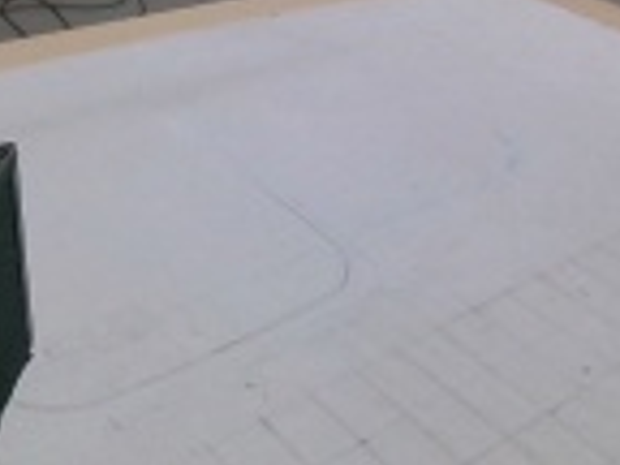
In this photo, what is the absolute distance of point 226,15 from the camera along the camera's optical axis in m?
0.613

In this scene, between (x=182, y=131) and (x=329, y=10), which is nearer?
(x=182, y=131)

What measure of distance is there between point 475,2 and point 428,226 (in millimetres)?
297

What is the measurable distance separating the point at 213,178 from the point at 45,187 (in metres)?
0.071

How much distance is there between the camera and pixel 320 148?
435 millimetres

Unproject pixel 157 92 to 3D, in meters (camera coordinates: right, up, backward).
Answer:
(-0.077, 0.071, -0.464)

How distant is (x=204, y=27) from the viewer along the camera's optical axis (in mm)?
590

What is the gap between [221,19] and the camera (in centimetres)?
60.1

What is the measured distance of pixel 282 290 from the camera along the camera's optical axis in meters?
0.344

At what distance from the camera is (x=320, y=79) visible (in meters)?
0.499

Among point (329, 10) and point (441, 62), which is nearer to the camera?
point (441, 62)

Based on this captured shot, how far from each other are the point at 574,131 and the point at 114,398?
0.292m

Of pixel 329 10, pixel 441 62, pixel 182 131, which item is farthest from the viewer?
pixel 329 10

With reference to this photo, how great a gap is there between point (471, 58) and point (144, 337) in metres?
0.309

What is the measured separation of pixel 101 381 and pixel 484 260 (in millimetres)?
161

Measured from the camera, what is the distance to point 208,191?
1.290 feet

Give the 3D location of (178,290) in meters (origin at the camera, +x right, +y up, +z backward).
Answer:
(-0.047, -0.020, -0.336)

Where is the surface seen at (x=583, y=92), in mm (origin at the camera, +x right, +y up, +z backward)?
(151, 79, -524)

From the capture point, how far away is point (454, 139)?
459mm

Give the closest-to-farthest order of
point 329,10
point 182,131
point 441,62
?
point 182,131 → point 441,62 → point 329,10

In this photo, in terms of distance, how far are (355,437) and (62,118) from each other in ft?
0.733

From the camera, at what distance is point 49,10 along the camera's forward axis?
220.7 centimetres
